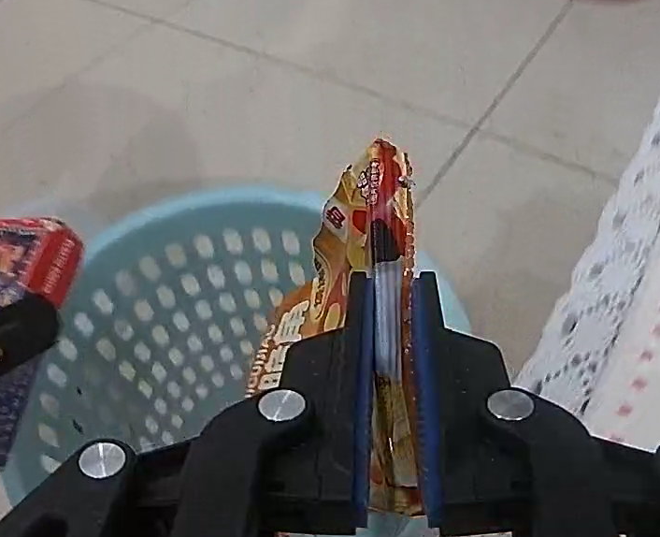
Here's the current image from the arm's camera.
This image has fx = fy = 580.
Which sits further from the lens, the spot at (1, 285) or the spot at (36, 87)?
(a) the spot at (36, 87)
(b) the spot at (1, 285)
(a) the spot at (36, 87)
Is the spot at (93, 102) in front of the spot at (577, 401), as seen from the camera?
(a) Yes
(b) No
(b) No
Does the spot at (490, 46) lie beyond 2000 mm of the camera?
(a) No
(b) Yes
(a) No
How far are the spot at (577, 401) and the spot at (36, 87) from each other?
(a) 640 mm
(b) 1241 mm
(b) 1241 mm
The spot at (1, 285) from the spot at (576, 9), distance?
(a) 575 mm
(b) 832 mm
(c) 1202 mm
(c) 1202 mm
